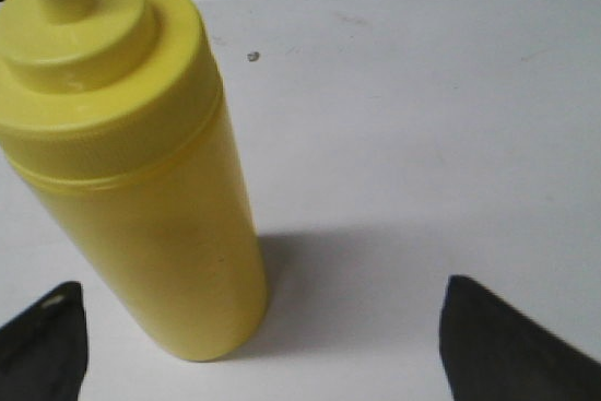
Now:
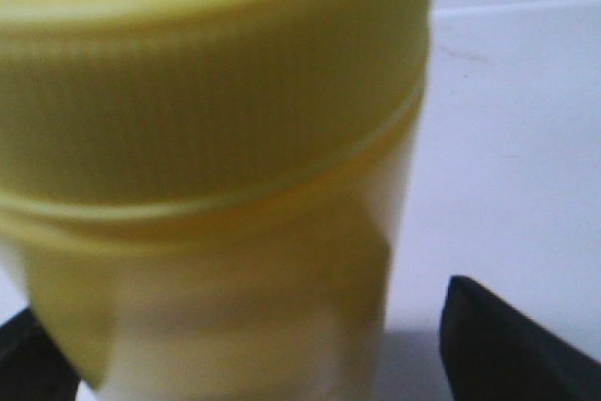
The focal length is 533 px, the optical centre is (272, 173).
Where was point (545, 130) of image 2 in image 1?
[401, 77]
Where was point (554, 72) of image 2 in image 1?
[414, 33]
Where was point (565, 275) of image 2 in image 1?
[398, 174]
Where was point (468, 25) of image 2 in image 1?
out of view
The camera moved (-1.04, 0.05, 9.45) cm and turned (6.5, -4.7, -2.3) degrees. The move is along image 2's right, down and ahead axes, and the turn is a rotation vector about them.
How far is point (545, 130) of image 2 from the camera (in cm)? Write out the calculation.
Match in image 1: (401, 77)
Lens distortion: small
Corrected for the turn = (401, 77) rotated by (-6.5, 4.7, 2.3) degrees = (449, 143)
Shift in x = 449 - 545 = -96 px
Pixels from centre = 449 - 272 = 177 px
Depth = (focal length · move right - pixels from centre · move ahead) / shift = (533 · (-1.04) - 177 · 9.45) / (-96) = (-554.32 - 1672.65) / (-96) = -2226.97 / (-96) = 23.2 cm
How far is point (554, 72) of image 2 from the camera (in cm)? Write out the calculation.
Match in image 1: (414, 33)
Lens distortion: small
Corrected for the turn = (414, 33) rotated by (-6.5, 4.7, 2.3) degrees = (463, 100)
Shift in x = 463 - 554 = -91 px
Pixels from centre = 463 - 272 = 191 px
Depth = (focal length · move right - pixels from centre · move ahead) / shift = (533 · (-1.04) - 191 · 9.45) / (-91) = (-554.32 - 1804.95) / (-91) = -2359.27 / (-91) = 25.9 cm
